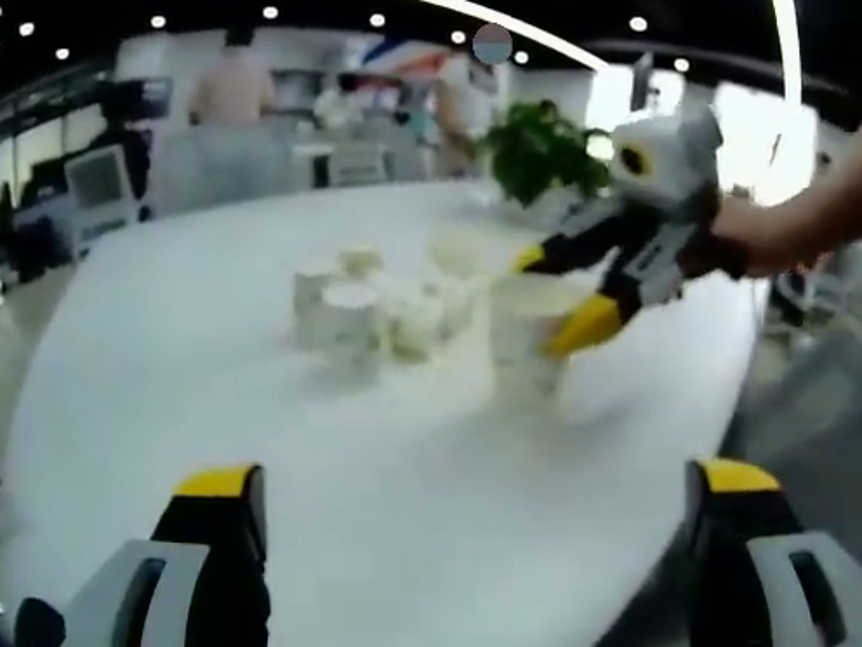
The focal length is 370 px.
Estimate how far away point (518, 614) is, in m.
0.157
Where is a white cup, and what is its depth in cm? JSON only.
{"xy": [529, 306], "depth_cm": 23.3}
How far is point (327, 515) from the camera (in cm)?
20.3
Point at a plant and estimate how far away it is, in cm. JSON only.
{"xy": [537, 150], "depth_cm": 73.6}
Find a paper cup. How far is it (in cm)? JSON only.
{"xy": [313, 277], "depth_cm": 32.9}
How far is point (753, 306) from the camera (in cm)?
62.1
